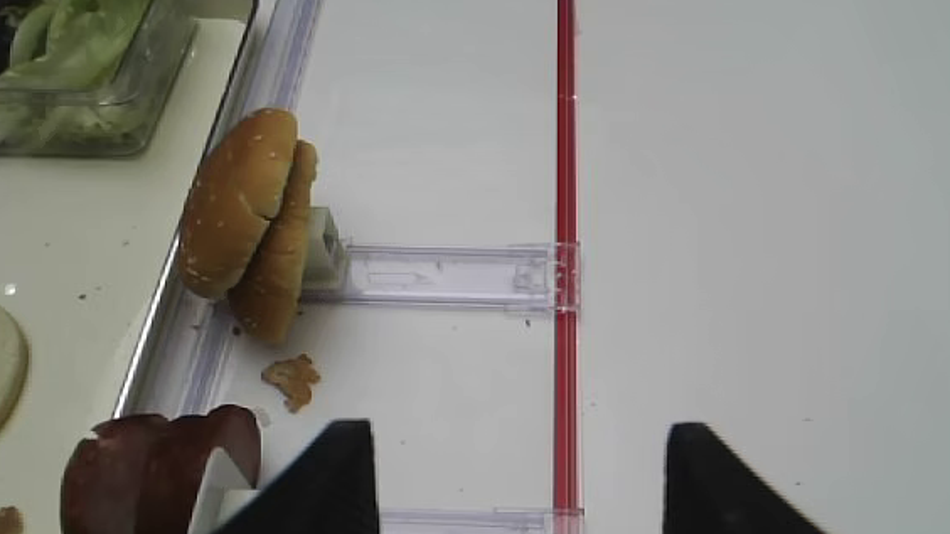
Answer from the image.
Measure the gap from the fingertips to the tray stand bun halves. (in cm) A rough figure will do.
23cm
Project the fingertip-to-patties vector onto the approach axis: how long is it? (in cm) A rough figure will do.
23cm
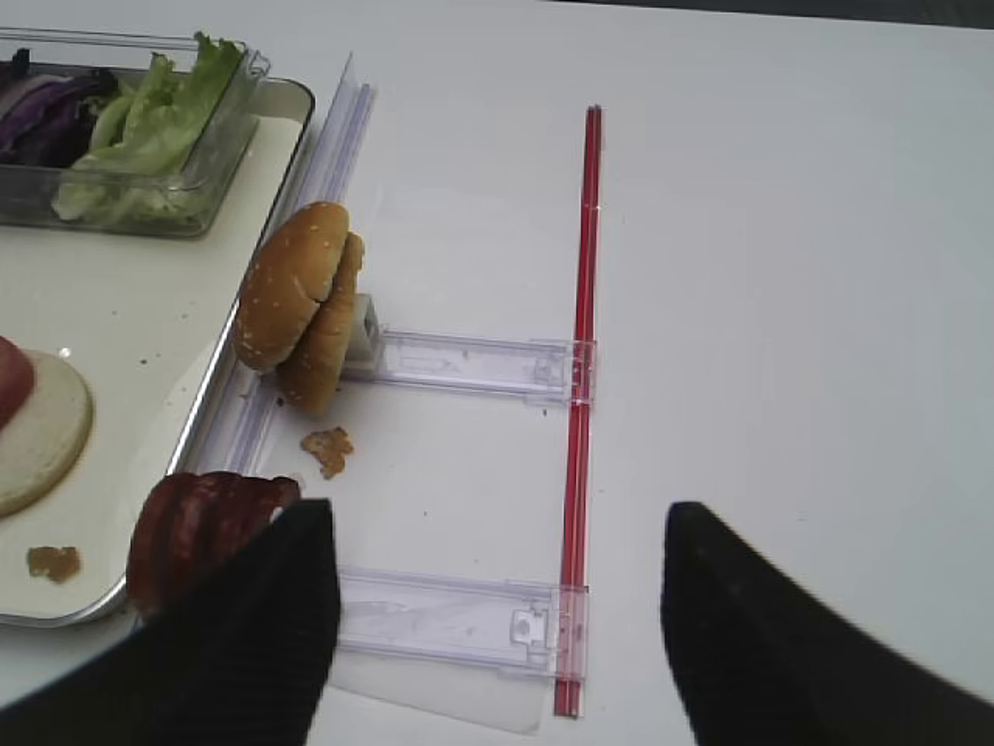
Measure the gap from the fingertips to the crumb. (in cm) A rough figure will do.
27cm
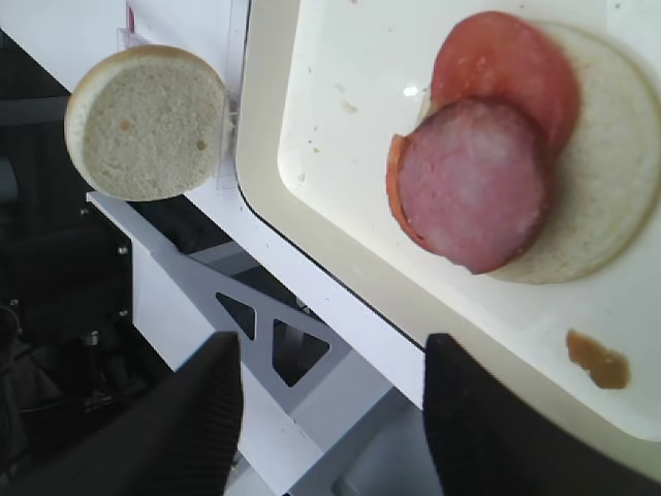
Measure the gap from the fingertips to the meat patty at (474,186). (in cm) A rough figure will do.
8cm
